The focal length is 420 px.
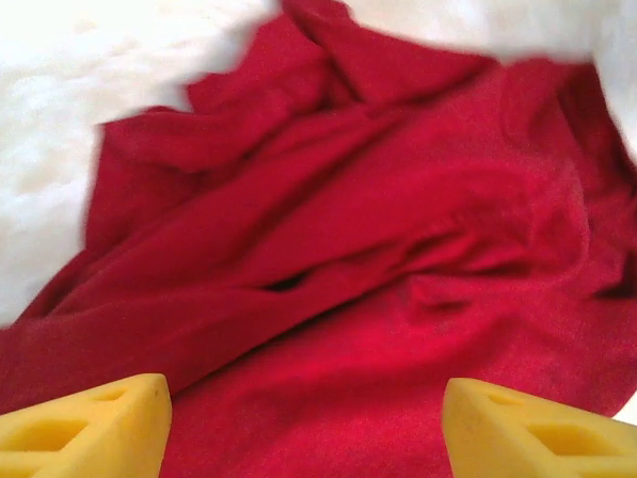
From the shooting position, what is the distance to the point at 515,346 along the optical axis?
22.9 cm

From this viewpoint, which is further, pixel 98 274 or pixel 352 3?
pixel 352 3

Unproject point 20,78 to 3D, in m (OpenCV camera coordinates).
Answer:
(-0.183, -0.099, 0.250)

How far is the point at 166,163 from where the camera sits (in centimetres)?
23.6

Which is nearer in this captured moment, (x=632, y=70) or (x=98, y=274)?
(x=98, y=274)

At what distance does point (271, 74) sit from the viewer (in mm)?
233

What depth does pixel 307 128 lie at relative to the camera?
0.223 metres

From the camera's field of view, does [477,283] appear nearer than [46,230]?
Yes

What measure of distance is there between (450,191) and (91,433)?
177 millimetres

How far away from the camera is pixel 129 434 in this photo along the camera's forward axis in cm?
7.3

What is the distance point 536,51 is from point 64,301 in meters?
0.330

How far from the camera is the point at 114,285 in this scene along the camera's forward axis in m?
0.201

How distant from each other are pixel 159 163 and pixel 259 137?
62 millimetres

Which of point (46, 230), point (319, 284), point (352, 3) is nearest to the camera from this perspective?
point (319, 284)

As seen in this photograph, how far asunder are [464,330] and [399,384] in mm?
44

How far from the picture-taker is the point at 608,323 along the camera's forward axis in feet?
0.816

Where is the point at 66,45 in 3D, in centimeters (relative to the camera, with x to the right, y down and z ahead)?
(-15.8, -12.2, 25.7)

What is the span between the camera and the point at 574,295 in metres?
0.247

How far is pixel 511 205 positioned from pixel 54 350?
22.5 centimetres

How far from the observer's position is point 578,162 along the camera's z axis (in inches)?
10.71

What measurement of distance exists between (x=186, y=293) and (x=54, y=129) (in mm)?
146

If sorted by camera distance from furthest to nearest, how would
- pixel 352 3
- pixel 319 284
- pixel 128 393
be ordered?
pixel 352 3 > pixel 319 284 > pixel 128 393

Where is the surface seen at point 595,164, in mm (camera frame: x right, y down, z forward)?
(179, -48, 275)
